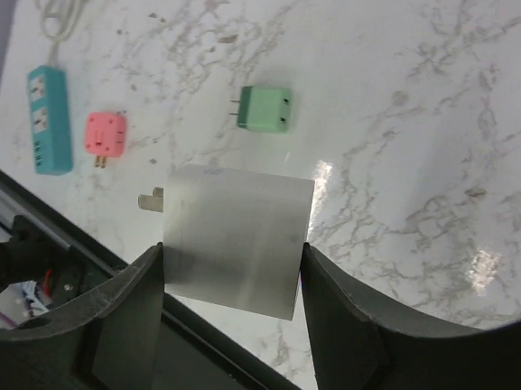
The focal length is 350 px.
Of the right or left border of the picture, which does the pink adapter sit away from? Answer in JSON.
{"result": "right"}
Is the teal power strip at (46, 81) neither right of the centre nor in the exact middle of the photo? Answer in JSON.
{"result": "yes"}
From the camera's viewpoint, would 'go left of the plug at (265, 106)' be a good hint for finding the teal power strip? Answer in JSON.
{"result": "yes"}
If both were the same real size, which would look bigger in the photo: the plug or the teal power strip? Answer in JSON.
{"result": "the plug"}
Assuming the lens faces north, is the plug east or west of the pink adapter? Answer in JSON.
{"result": "east"}
